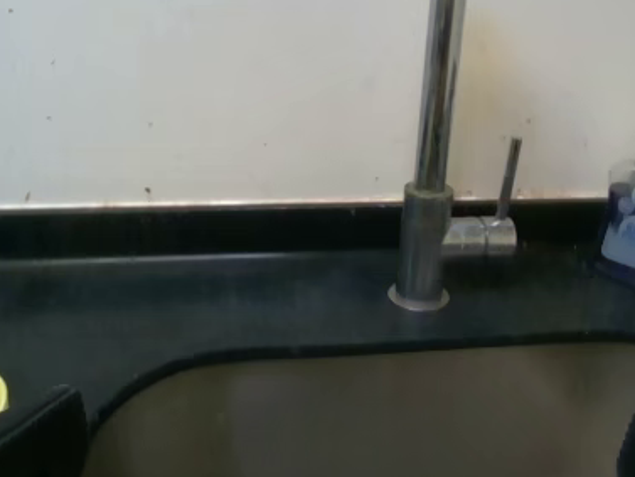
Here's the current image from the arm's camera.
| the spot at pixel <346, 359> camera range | 38 centimeters |
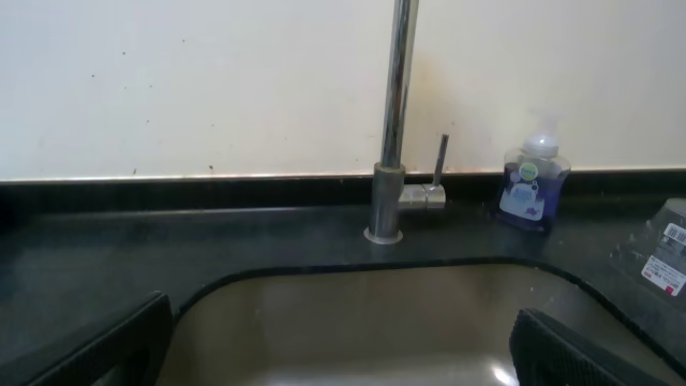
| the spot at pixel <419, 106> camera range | 49 centimeters |
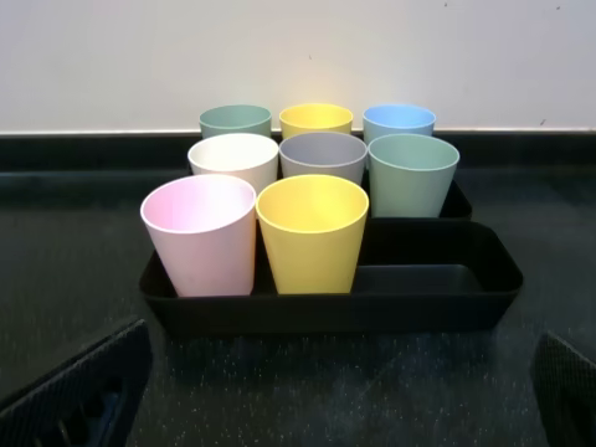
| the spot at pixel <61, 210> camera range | 44 centimeters |
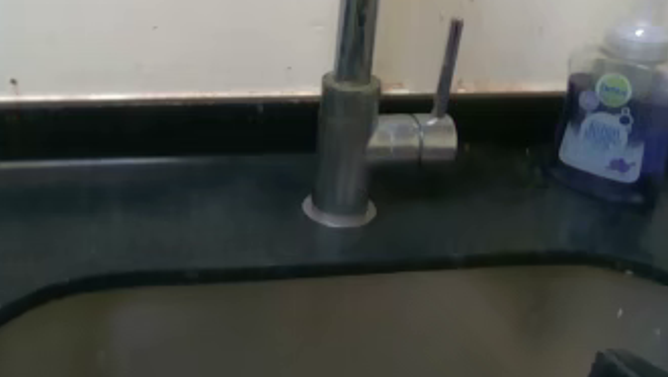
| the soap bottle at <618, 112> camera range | 48 centimeters |
